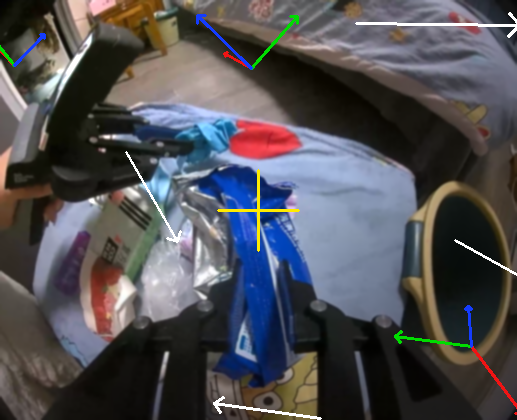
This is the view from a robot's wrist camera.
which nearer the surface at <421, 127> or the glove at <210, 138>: the glove at <210, 138>
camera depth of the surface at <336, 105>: 64.2 centimetres
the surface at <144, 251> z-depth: 18.5 centimetres
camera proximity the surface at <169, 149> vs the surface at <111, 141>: the surface at <111, 141>
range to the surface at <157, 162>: 14.8 centimetres
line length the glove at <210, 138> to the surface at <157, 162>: 7.1 centimetres
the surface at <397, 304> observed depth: 17.2 centimetres
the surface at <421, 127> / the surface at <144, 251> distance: 54.3 centimetres
